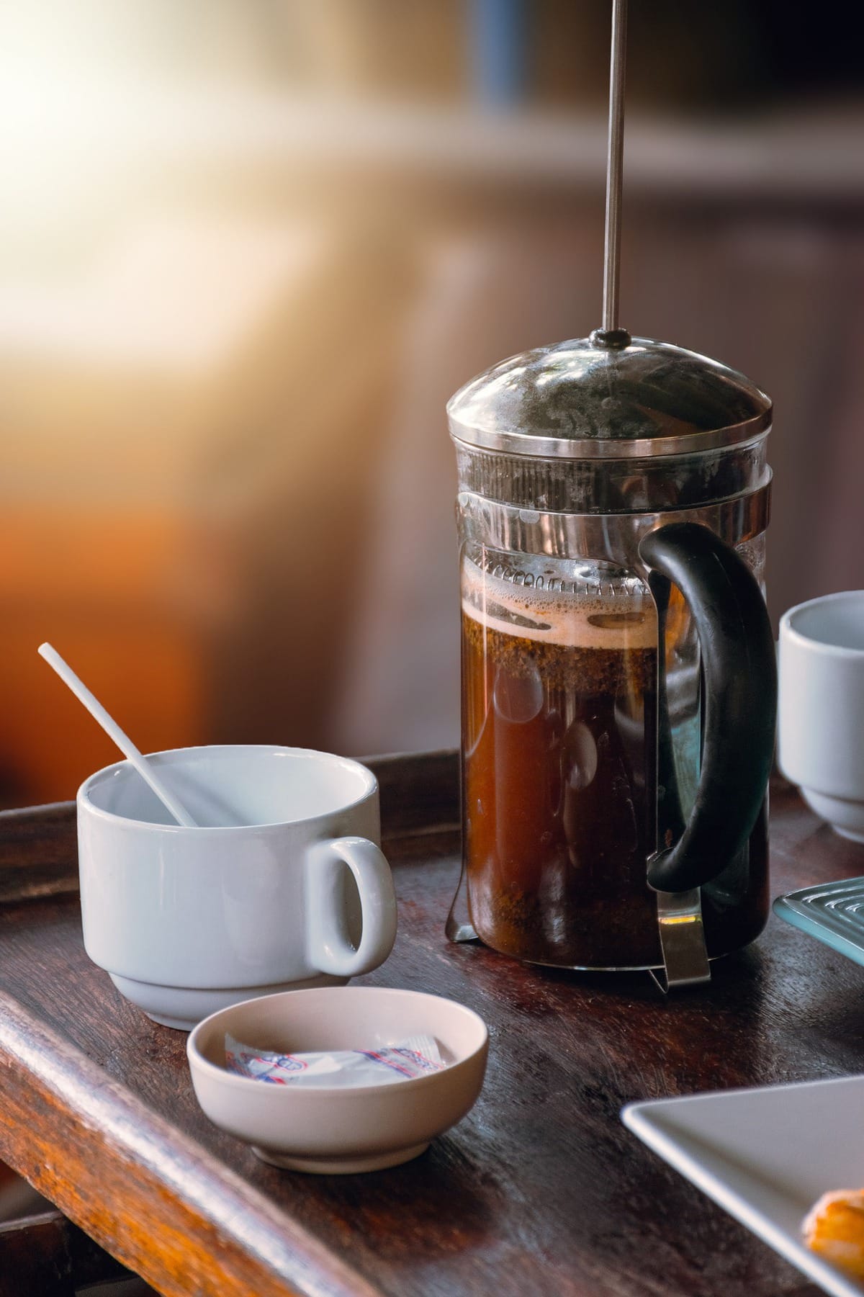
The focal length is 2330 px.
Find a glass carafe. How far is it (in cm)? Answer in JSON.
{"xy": [614, 655], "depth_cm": 73.3}
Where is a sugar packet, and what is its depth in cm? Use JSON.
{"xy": [336, 1064], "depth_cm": 66.3}
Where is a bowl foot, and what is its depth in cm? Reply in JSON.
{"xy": [341, 1161], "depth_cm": 64.4}
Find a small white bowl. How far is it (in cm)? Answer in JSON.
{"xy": [335, 1107], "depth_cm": 62.7}
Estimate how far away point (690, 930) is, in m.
0.75
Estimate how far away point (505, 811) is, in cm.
76.5
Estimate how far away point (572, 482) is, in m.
0.73
